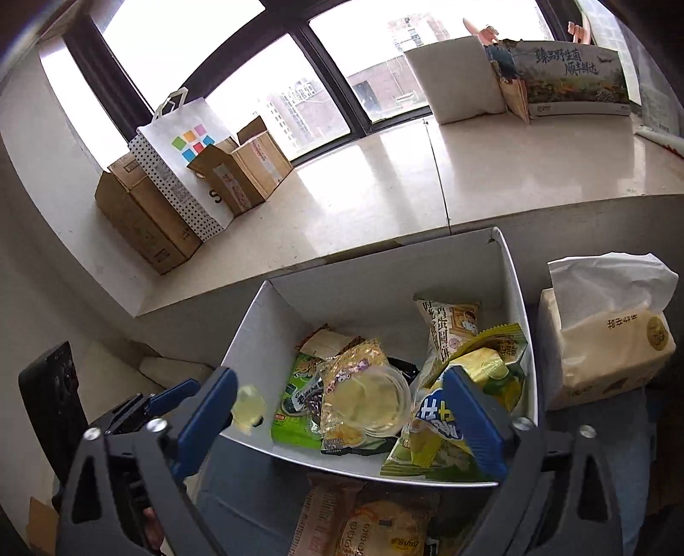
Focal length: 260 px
Q1. Pixel x=221, y=329 is further than pixel x=451, y=398 by how much?
(A) 45.5 inches (B) 27.1 inches (C) 16.2 inches
A1. C

Q2. Let me know the depth of pixel x=216, y=159.
(A) 21.4 inches (B) 49.6 inches (C) 75.4 inches (D) 32.6 inches
A2. A

Q3. What's nearer the camera in this picture, pixel x=402, y=470 or pixel x=163, y=223?
(A) pixel x=402, y=470 (B) pixel x=163, y=223
A3. A

Q4. Nearer to camera: pixel x=346, y=421, or pixel x=184, y=412?
(A) pixel x=346, y=421 (B) pixel x=184, y=412
A4. B

Q5. Please compute the straight-line distance between pixel x=221, y=329 and pixel x=451, y=398.
(A) 39.5 inches (B) 19.8 inches (C) 9.9 inches
A5. B

